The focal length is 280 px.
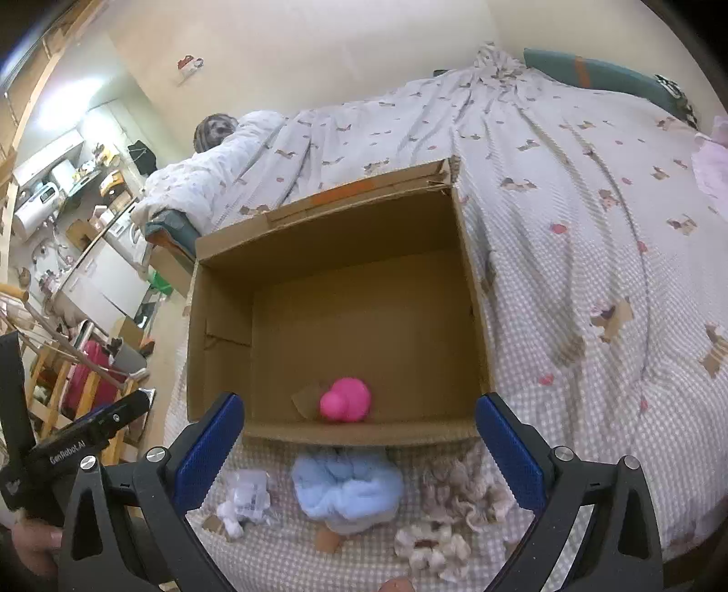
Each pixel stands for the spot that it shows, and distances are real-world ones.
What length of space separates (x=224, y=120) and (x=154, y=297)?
6.286ft

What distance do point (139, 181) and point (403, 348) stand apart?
3.50 meters

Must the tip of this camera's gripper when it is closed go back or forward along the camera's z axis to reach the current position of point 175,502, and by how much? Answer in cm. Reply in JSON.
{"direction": "back", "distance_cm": 8.0}

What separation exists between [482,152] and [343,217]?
1.506ft

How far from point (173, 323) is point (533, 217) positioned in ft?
6.75

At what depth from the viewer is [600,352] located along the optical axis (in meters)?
0.19

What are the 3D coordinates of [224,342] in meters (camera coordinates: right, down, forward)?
(-0.168, 0.033, 0.311)

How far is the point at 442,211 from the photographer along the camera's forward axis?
22.8cm

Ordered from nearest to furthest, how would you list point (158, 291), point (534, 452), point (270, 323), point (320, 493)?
point (534, 452) → point (320, 493) → point (270, 323) → point (158, 291)

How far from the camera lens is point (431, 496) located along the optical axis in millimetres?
188

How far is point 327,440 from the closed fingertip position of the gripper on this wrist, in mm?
86

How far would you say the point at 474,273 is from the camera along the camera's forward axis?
17.8cm

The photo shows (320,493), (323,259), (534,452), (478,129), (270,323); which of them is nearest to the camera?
(534,452)

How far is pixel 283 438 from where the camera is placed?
0.20m

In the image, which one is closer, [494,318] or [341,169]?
[494,318]

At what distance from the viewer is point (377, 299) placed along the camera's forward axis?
12.14 inches

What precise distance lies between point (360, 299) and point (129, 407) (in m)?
0.26

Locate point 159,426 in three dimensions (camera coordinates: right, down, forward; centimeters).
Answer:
(-108.0, 58.7, 111.4)

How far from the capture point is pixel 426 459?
0.687ft

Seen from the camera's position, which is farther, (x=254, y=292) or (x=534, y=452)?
(x=254, y=292)

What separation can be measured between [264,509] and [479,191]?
520 millimetres

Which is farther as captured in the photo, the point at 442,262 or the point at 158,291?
the point at 158,291

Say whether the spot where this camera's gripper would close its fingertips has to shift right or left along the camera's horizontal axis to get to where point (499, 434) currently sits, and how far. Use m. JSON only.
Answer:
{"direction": "right", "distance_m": 0.047}

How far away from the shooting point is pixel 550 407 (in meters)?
0.19

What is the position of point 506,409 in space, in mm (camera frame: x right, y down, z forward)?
(52, 34, 87)

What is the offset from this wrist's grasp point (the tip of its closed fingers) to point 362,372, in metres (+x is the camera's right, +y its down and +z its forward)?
(0.000, 0.023, 0.160)

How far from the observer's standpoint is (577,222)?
277 mm
